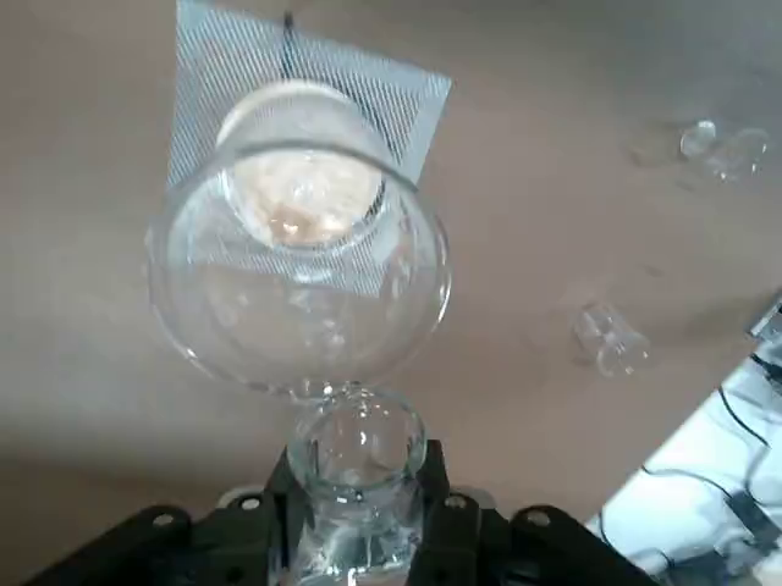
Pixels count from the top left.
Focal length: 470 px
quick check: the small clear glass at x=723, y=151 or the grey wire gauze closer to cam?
the grey wire gauze
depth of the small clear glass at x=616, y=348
~52.0 centimetres
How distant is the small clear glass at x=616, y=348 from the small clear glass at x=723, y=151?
~21.8 centimetres
